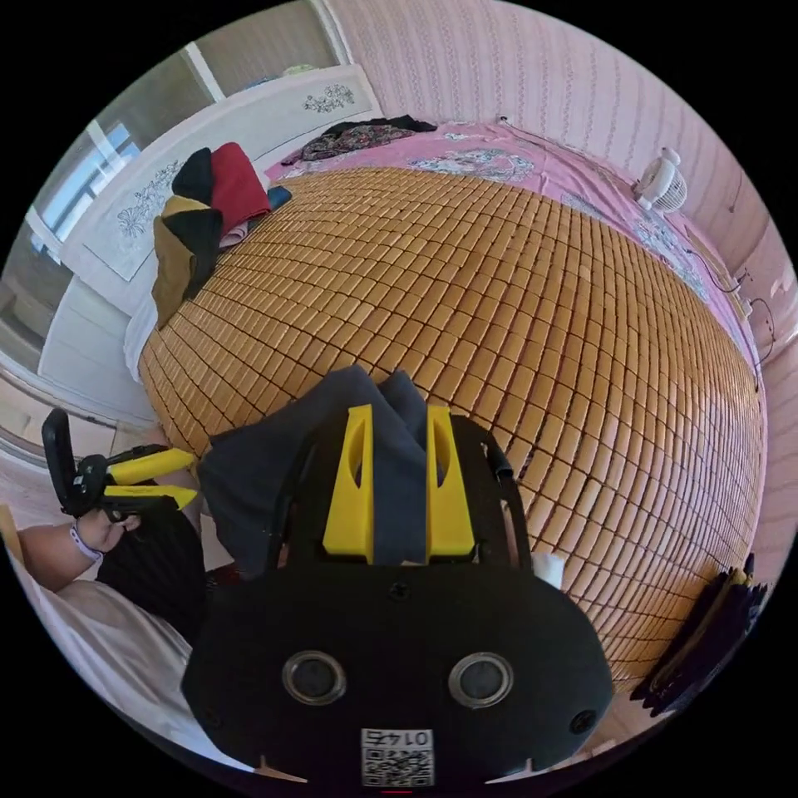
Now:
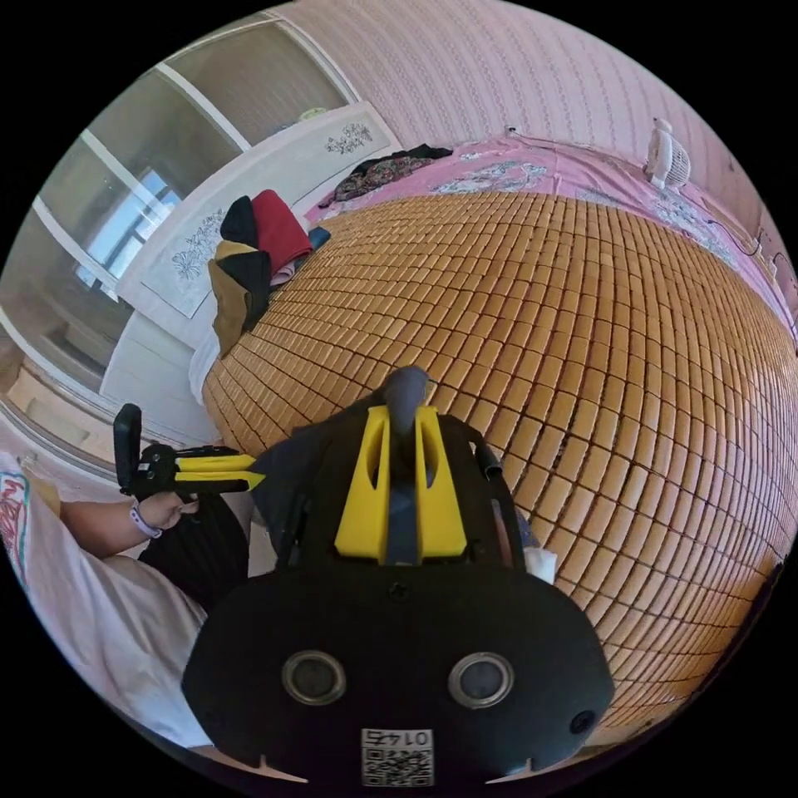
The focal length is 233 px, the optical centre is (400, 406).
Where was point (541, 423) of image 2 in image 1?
[511, 434]
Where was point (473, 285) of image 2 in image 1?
[449, 276]
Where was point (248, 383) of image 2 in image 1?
[188, 362]
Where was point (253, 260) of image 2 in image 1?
[204, 219]
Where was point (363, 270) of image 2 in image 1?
[327, 240]
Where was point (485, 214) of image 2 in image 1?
[467, 200]
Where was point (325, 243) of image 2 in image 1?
[284, 204]
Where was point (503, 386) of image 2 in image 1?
[476, 393]
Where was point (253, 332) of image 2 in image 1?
[195, 301]
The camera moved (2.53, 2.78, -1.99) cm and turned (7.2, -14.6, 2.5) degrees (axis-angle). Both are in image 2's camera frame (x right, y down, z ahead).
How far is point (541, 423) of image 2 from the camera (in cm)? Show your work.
In image 1: (511, 434)
Lens distortion: too large to triangulate
Depth ≈ 18.4 cm
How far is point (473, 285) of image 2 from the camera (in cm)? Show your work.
In image 1: (449, 276)
Lens distortion: too large to triangulate
Depth ≈ 28.2 cm
